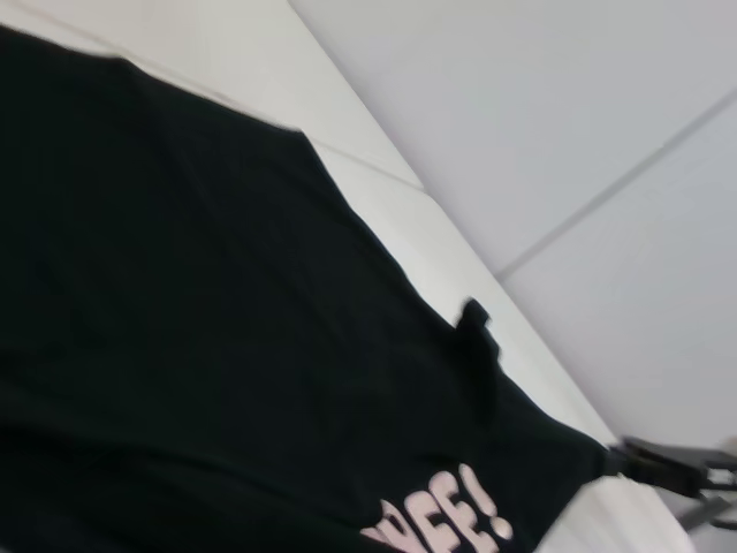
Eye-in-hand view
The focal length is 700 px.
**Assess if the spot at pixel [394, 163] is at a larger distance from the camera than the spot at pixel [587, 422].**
Yes

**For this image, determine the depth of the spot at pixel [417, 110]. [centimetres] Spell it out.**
One hundred eight centimetres

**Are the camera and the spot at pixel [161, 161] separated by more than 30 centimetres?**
Yes

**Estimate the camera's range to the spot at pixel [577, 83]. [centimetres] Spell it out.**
Ninety-seven centimetres

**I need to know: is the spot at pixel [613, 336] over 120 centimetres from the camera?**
No

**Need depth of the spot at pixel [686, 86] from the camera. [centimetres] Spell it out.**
Ninety-one centimetres

